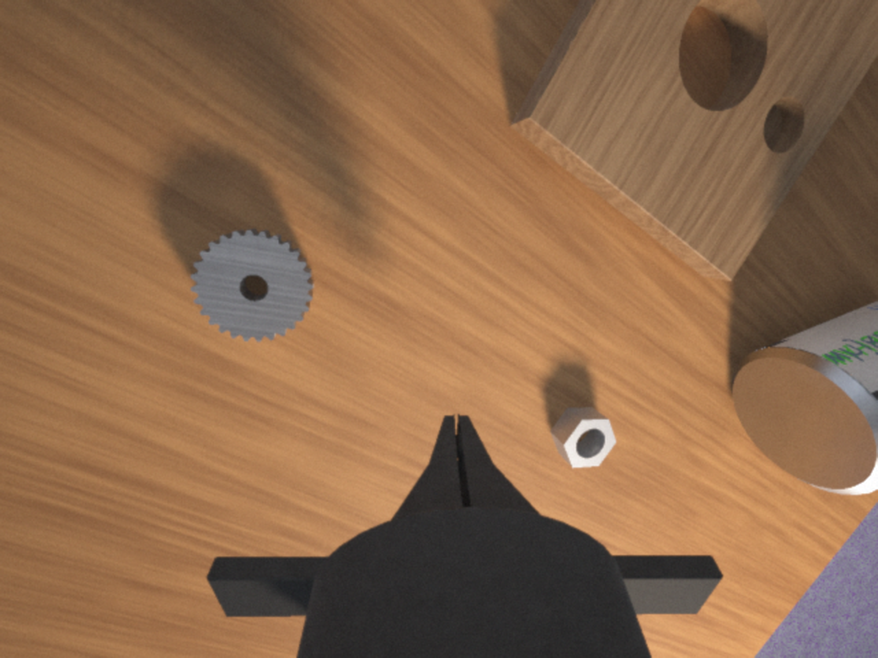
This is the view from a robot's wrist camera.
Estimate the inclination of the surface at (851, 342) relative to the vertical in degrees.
9
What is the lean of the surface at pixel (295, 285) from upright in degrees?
90
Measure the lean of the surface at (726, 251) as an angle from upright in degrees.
90
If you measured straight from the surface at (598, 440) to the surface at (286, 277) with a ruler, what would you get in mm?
166
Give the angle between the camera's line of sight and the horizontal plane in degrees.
68
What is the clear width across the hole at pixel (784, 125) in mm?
23
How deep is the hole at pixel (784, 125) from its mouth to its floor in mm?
10
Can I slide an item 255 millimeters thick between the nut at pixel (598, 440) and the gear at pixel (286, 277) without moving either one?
No.
